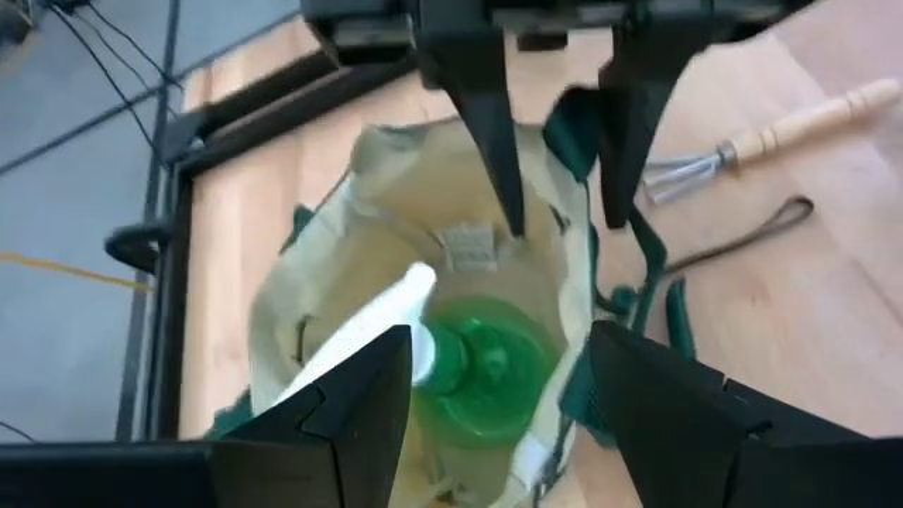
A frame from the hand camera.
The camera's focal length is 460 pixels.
Horizontally, the wooden handle is offset from the gripper to the right.
Projected onto the approach axis, the distance from the fingertips to the wooden handle comes to 195 millimeters.
